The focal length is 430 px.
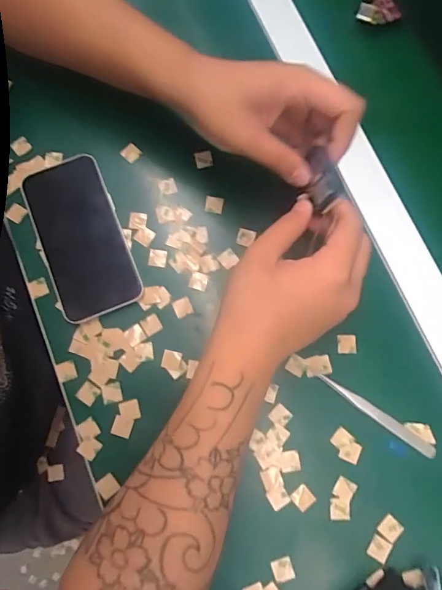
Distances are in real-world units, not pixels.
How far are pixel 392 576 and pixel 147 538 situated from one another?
19.5 centimetres

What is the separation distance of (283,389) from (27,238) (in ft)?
0.87

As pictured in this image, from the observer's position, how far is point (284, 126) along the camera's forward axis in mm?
349

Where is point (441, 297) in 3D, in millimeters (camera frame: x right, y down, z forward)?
(192, 2, 377)

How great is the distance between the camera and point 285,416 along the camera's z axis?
1.166 feet

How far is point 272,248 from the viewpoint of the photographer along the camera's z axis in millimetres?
303

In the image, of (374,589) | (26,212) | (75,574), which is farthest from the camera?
(26,212)

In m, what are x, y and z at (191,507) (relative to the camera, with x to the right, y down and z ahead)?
(-0.018, 0.134, 0.272)

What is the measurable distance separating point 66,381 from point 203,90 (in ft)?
0.84

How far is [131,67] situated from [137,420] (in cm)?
28.2

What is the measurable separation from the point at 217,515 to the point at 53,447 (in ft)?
0.79

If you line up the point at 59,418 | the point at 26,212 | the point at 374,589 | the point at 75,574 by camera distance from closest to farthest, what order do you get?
the point at 75,574, the point at 374,589, the point at 26,212, the point at 59,418

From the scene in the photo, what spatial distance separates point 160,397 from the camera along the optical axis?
0.36 metres

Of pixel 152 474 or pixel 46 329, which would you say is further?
pixel 46 329

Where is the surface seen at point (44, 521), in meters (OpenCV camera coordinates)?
(-0.183, 0.235, 0.449)

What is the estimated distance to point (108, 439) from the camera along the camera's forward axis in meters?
0.35

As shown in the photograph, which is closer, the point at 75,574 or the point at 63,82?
the point at 75,574

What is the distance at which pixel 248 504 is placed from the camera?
34.2cm

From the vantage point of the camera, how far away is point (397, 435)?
34.9 cm

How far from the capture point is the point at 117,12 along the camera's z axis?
13.20 inches

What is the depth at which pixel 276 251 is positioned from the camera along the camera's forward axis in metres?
0.30

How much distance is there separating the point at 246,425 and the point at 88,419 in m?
0.14
